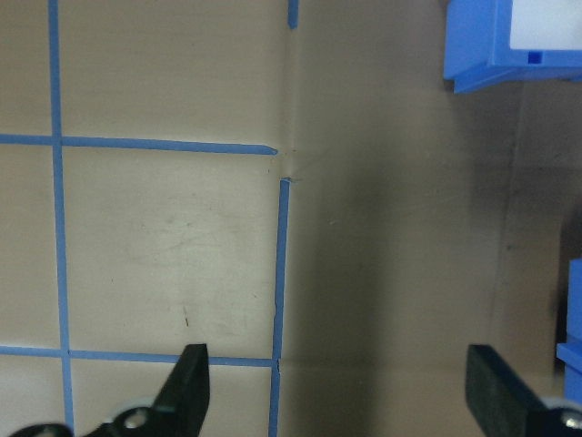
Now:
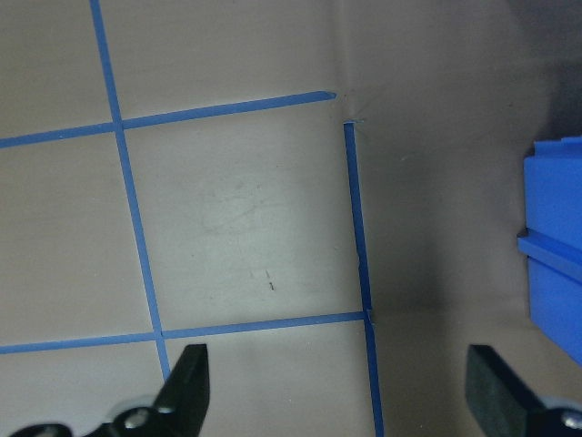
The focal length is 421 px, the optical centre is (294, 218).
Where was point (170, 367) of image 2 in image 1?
[72, 386]
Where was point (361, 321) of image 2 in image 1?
[268, 369]
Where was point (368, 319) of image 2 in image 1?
[276, 367]
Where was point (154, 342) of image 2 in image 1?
[59, 359]
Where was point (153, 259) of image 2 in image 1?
[71, 278]
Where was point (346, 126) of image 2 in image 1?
[282, 182]
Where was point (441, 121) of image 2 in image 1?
[372, 194]
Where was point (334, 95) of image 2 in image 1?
[275, 151]
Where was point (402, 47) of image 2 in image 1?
[346, 119]
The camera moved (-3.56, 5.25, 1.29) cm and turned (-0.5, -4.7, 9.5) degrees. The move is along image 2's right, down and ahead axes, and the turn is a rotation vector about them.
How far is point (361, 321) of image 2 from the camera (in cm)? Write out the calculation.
Match in image 1: (268, 369)
Lens distortion: small
Corrected for the turn = (268, 369) rotated by (0.5, 4.7, -9.5) degrees = (327, 364)
Parallax in y = 364 − 321 = 43 px
Pixels from centre = 364 − 218 = 146 px
Depth = (focal length × move down − pixels from centre × move ahead) / parallax = (421 × 5.25 − 146 × 1.29) / 43 = (2210.25 − 188.34) / 43 = 2021.91 / 43 = 47.0 cm
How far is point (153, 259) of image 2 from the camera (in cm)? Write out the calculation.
Match in image 1: (71, 278)
Lens distortion: small
Corrected for the turn = (71, 278) rotated by (0.5, 4.7, -9.5) degrees = (126, 304)
Parallax in y = 304 − 259 = 45 px
Pixels from centre = 304 − 218 = 86 px
Depth = (focal length × move down − pixels from centre × move ahead) / parallax = (421 × 5.25 − 86 × 1.29) / 45 = (2210.25 − 110.94) / 45 = 2099.31 / 45 = 46.7 cm
